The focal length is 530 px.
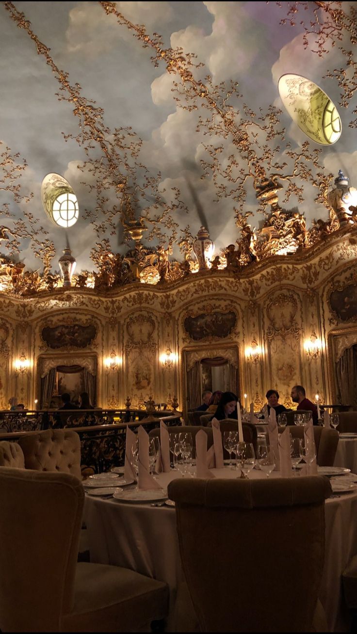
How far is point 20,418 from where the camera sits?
12875 millimetres

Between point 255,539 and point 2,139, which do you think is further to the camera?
point 2,139

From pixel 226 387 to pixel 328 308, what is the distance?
3598 millimetres

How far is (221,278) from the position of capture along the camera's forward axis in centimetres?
1428

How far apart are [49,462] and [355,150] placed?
9.82 metres

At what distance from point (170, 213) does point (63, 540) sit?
1348 centimetres

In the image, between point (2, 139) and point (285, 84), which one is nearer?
point (285, 84)

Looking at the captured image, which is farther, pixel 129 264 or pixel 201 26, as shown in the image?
pixel 129 264

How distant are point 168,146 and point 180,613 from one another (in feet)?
41.7

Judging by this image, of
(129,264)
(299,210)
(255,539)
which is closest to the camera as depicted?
(255,539)

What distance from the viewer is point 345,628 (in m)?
2.50

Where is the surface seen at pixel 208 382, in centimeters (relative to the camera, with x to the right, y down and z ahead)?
(83, 182, 1458)

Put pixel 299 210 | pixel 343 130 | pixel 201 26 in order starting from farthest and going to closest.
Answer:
pixel 299 210 → pixel 343 130 → pixel 201 26

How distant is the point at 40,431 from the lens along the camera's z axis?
4.04 m

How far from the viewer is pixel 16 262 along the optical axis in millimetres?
16906

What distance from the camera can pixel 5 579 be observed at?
2.29 metres

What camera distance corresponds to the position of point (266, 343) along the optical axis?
1357 centimetres

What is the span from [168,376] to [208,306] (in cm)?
235

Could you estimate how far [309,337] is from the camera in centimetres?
1273

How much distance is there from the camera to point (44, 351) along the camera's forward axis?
16594 mm

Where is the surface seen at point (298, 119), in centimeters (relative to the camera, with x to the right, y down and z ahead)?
(268, -443, 1182)

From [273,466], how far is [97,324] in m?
13.7

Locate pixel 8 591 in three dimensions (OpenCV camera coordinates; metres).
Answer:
(-0.73, 1.18, 2.27)
